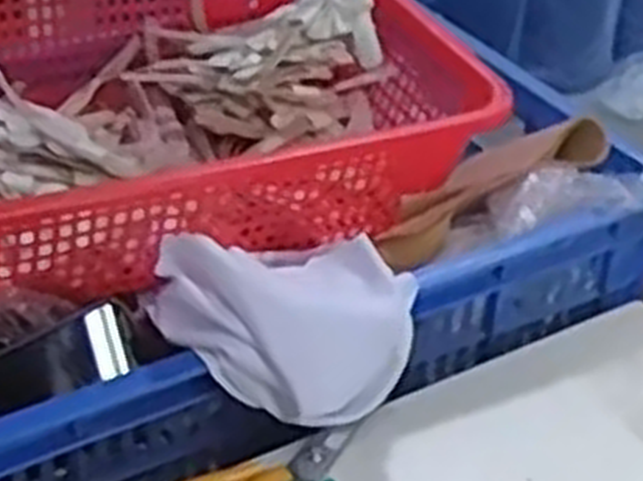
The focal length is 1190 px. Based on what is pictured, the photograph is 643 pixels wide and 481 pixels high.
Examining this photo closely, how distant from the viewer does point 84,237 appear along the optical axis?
697 millimetres

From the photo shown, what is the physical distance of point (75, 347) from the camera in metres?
0.693

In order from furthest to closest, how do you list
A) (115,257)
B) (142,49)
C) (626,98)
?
(626,98)
(142,49)
(115,257)

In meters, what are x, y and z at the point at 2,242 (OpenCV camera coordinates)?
(-0.179, 0.001, 0.662)

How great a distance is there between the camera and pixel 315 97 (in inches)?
34.56

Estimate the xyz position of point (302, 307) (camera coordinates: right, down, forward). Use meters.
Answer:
(-0.010, 0.036, 0.646)

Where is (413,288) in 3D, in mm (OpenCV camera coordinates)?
(54, 29, 712)

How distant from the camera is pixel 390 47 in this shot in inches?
36.16

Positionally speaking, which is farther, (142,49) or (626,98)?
(626,98)

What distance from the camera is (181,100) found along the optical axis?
35.23 inches

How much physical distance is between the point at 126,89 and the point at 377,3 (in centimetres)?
20.3

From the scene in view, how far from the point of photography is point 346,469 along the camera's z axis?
664 millimetres

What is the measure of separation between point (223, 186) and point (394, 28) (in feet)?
0.880

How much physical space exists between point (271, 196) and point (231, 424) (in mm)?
145

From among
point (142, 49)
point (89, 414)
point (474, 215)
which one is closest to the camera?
point (89, 414)

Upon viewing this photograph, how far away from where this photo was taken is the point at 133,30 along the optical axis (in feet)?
3.116

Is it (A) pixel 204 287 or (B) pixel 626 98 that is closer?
(A) pixel 204 287

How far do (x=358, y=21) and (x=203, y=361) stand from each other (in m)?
0.357

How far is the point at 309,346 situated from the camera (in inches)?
25.63

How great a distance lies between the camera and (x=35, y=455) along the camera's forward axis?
2.027 feet

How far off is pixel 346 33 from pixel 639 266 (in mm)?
274

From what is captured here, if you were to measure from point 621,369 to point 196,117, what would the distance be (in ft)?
1.169

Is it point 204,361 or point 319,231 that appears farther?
point 319,231
